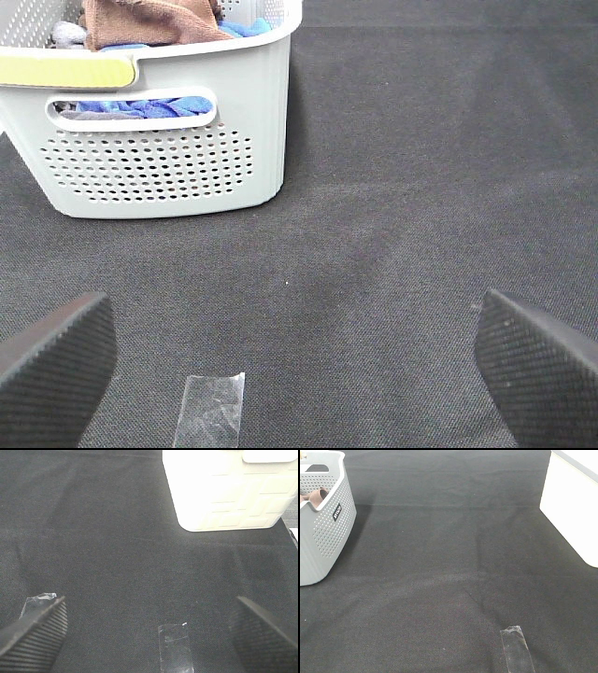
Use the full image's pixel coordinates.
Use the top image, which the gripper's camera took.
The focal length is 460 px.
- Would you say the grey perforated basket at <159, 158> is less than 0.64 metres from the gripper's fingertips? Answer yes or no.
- Yes.
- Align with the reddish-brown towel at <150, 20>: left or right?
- Left.
